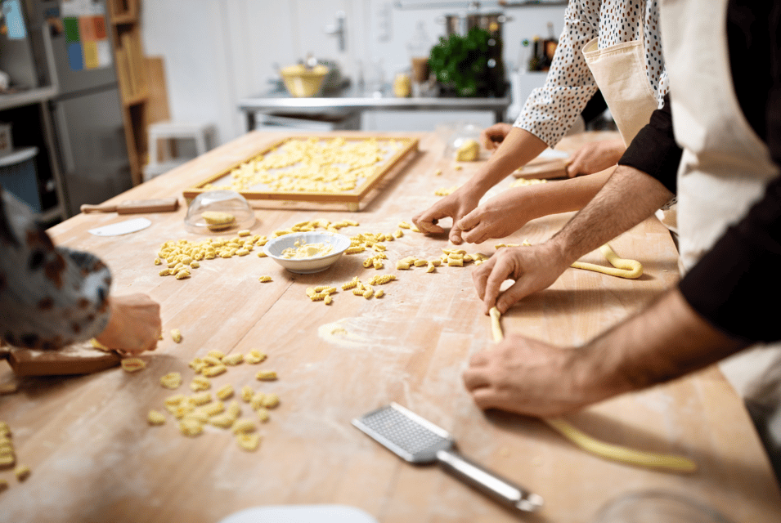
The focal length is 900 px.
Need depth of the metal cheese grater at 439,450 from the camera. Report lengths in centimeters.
Somewhere near 106.9 centimeters.
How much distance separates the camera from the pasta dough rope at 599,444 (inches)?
42.3 inches, roughly.
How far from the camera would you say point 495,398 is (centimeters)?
About 111.3 centimeters.
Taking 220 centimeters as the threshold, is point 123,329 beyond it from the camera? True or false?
False
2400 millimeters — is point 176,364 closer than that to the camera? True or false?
True
